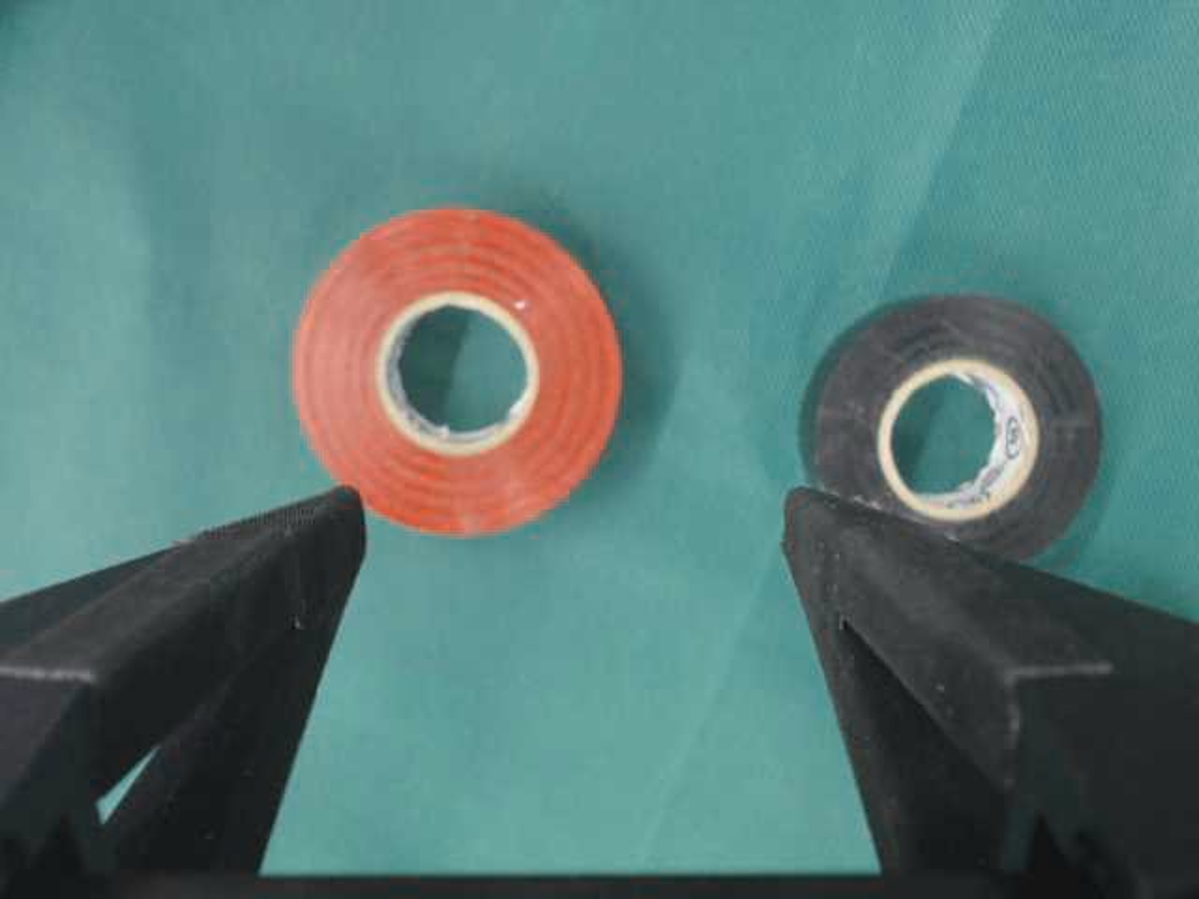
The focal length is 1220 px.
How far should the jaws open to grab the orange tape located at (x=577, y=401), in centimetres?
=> 7.2 centimeters
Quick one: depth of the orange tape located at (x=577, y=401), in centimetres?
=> 27.0 centimeters
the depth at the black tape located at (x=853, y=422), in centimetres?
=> 27.2 centimeters
